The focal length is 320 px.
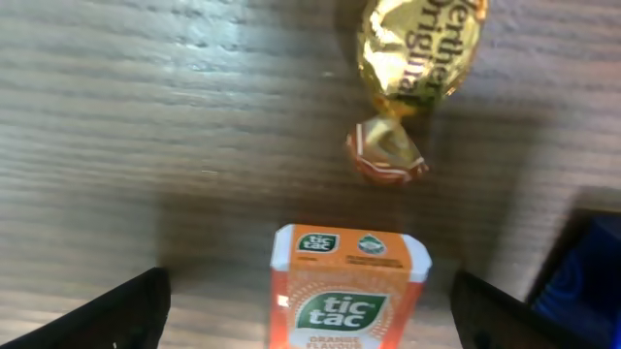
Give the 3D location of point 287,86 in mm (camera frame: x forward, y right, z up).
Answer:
(68, -3, 19)

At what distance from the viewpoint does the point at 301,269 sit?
7.5cm

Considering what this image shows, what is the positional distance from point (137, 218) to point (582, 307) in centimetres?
12.1

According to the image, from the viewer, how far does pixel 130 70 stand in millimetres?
66

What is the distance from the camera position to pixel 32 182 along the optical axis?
3.13 inches

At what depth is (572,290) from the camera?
0.086 m

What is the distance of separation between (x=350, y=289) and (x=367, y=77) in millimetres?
50

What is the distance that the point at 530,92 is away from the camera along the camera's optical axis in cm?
6.8

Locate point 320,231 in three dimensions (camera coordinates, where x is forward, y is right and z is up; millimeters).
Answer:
(84, 5, -15)

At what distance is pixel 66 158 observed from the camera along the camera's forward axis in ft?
0.250

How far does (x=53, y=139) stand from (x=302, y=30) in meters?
0.063

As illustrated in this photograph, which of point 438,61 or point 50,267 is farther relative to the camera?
point 50,267

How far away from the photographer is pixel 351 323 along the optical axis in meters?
0.084

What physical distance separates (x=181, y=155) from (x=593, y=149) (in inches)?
3.83

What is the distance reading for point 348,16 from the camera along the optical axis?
0.063 meters

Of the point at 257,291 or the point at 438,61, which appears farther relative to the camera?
the point at 257,291

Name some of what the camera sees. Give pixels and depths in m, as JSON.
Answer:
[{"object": "orange mint box", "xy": [349, 282], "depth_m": 0.077}]
